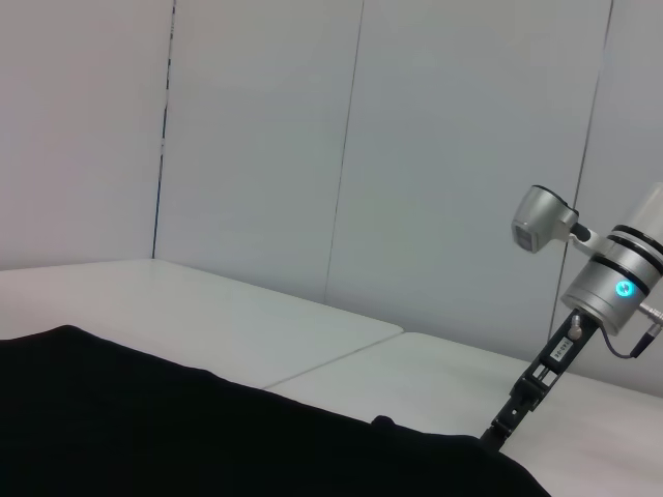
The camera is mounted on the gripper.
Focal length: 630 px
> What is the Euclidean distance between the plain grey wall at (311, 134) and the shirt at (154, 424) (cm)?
63.1 centimeters.
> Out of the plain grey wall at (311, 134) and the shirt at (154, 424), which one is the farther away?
The plain grey wall.
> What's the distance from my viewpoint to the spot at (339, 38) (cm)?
102.1 centimeters.
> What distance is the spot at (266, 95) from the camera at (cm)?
108.8 centimeters.
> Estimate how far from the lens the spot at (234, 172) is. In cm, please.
113.0 centimeters.
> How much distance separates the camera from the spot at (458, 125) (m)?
0.946 meters.
